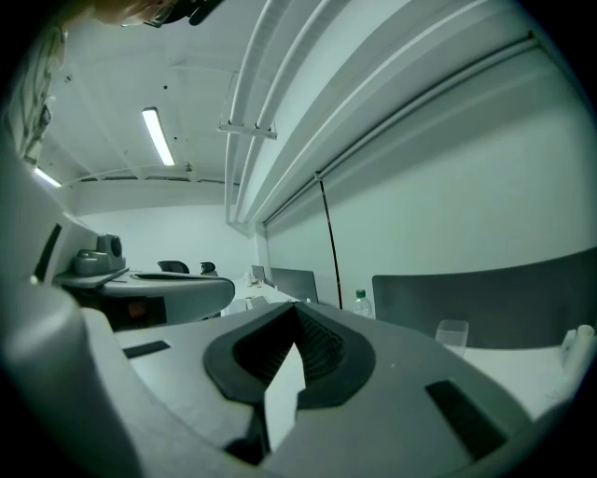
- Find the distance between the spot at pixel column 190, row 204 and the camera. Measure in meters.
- around 2.840 m
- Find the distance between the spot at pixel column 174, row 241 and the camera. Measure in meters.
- around 2.486 m
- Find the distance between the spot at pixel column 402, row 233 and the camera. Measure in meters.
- around 0.629 m
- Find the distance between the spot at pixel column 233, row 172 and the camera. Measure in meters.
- around 1.340 m
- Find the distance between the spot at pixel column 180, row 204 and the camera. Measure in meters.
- around 2.718 m
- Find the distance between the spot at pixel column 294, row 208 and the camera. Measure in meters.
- around 1.653 m
